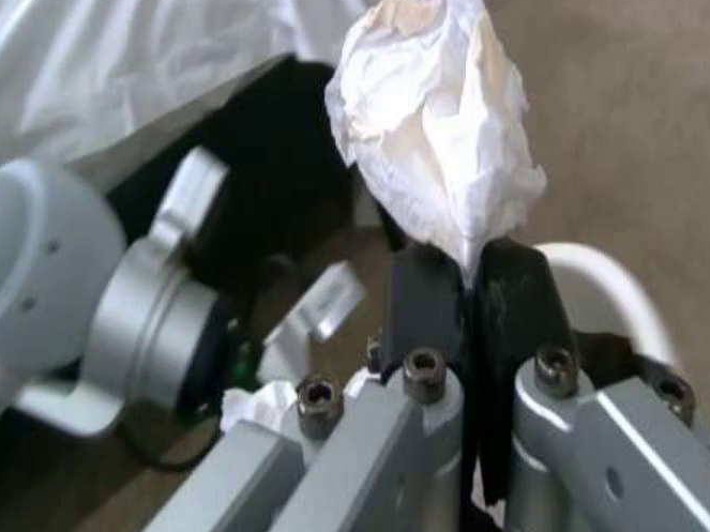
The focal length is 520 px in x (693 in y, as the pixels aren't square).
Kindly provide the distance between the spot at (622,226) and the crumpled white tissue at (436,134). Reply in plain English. The estimated distance from the crumpled white tissue at (436,134) to the spot at (622,226) is 725 mm.
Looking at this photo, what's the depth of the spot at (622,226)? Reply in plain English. Measured from the camera, the spot at (622,226) is 735 mm away.
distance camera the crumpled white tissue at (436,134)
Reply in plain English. The camera's distance to the crumpled white tissue at (436,134) comes out to 116 mm.
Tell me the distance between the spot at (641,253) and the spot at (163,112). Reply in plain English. The direct distance between the spot at (641,253) and the spot at (163,112) works out to 636 mm.
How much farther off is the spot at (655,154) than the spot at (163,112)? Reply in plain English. The additional distance from the camera to the spot at (655,154), beyond the spot at (163,112), is 184 mm.
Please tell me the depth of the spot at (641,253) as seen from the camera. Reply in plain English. The camera's distance to the spot at (641,253) comes out to 703 mm.
